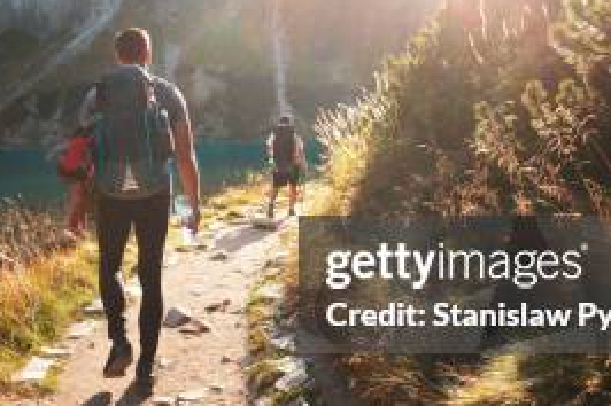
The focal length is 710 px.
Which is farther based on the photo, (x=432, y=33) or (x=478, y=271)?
(x=432, y=33)

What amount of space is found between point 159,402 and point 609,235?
4291mm

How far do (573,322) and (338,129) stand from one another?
27.5 ft

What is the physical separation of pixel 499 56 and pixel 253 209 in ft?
46.4

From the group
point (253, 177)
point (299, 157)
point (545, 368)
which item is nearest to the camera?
point (545, 368)

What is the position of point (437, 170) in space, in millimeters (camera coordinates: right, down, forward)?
(1496, -409, 8751)

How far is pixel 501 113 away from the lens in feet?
26.0

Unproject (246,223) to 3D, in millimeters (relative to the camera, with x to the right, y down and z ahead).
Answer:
(-1636, 531, 19185)

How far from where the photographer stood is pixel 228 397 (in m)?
7.29

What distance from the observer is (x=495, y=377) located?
491 cm

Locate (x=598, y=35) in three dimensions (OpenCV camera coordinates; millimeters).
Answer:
(2303, -1377, 6106)

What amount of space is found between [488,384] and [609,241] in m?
1.32

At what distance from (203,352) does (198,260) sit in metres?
6.19

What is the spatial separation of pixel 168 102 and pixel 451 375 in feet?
11.8

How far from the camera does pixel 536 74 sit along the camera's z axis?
7960 mm

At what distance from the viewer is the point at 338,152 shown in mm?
12535

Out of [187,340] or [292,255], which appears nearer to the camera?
[187,340]

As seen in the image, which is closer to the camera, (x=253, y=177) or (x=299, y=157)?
(x=299, y=157)

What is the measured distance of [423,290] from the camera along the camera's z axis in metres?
6.98

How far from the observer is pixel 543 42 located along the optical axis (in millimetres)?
8357

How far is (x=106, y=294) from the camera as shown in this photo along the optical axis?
697cm

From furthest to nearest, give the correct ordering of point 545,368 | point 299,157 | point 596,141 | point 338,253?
point 299,157 > point 338,253 > point 596,141 > point 545,368

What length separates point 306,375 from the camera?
282 inches
